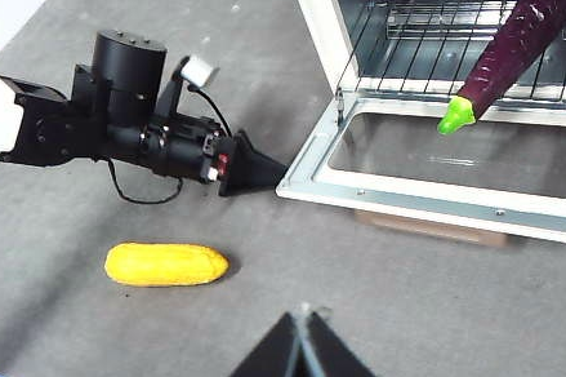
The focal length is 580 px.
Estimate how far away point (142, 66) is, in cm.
50.4
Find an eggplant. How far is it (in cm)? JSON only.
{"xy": [516, 41], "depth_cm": 48.0}
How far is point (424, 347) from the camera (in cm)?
48.0
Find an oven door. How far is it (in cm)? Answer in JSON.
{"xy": [464, 198], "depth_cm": 50.6}
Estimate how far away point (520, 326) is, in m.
0.466
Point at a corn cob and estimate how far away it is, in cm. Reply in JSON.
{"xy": [166, 262], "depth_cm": 56.5}
